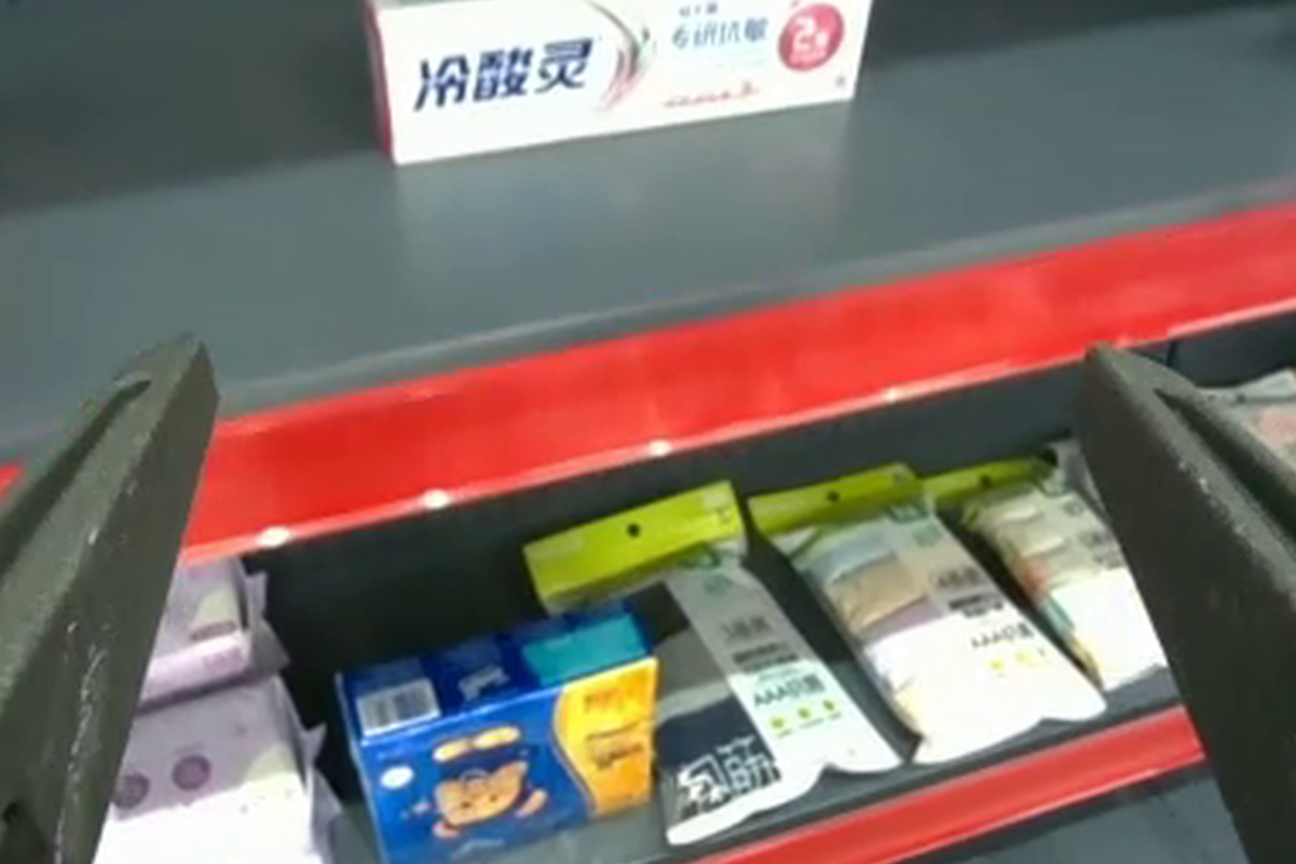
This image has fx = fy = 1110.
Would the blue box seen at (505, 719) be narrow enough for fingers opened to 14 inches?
yes
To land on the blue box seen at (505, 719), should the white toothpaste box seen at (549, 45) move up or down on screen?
down
